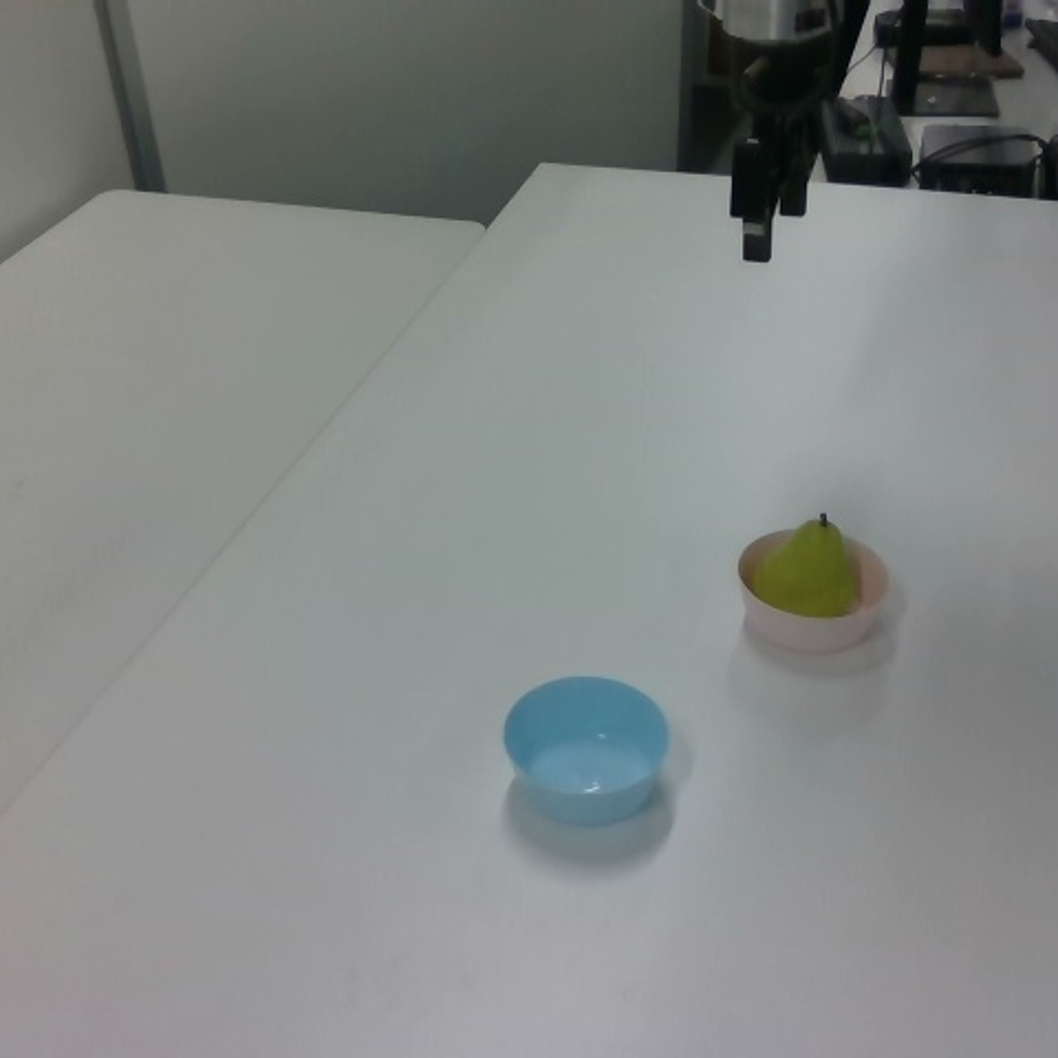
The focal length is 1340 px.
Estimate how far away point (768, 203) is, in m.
1.037
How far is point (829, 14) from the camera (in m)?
0.970
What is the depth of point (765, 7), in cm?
96.2
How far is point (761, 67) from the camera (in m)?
0.998
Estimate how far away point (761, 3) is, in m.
0.962
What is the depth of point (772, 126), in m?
1.016
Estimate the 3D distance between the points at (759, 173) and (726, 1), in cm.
12.6
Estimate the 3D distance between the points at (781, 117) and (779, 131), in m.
0.011
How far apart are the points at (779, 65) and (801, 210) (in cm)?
16.6
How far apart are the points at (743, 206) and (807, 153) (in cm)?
8.2
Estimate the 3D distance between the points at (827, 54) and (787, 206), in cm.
15.6
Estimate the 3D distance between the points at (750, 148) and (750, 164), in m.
0.011
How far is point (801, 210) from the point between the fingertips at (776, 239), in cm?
4.4
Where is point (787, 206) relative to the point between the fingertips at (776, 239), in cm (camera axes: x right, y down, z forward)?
1.5, -3.3, 2.6
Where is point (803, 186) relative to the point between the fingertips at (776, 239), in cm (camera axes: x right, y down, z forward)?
2.4, -4.6, 0.9
